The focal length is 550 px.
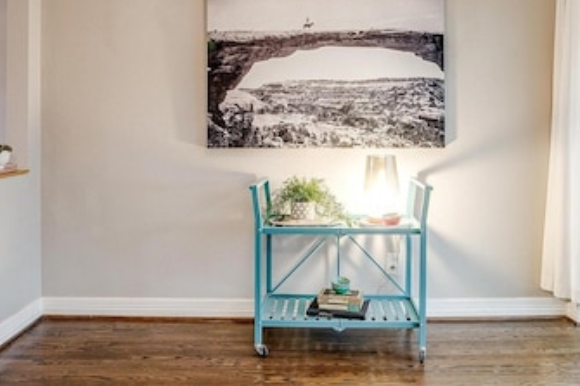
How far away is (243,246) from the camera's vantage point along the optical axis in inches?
132

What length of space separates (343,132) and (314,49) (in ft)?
1.69

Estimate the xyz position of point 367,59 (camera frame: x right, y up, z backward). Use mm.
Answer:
(454, 782, -3143)

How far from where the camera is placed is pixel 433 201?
3316 mm

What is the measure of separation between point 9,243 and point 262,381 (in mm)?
1585

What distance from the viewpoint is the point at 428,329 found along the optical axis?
3.23 m

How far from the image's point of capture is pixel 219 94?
3.20 meters

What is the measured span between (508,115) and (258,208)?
1.60m

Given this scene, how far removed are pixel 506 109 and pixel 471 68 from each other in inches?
12.7

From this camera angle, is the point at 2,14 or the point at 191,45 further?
the point at 2,14

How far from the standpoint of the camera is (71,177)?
3331mm

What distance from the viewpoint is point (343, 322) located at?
112 inches

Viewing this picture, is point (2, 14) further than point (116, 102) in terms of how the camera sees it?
Yes

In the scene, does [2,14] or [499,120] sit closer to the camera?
[499,120]

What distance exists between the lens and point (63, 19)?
3.22 metres

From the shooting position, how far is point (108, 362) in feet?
9.27

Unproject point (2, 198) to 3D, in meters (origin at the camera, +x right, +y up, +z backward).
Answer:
(-1.53, -0.02, -2.98)

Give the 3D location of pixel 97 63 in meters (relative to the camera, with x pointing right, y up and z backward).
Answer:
(-1.15, 0.78, -3.24)

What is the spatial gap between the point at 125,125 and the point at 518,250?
2.46 metres

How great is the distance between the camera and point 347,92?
3.17 meters

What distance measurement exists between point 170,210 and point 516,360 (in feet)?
6.67
